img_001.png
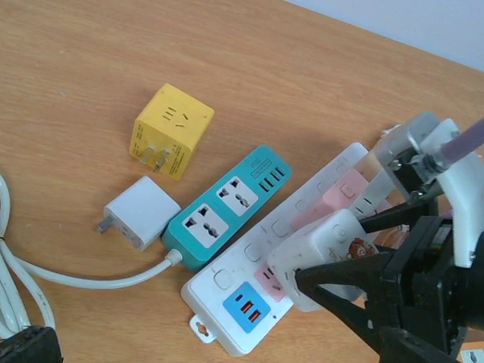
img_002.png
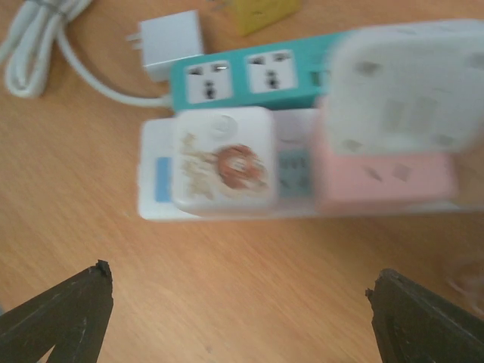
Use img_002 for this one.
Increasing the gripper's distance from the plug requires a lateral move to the right.
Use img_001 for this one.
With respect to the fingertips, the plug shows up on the left side of the frame.
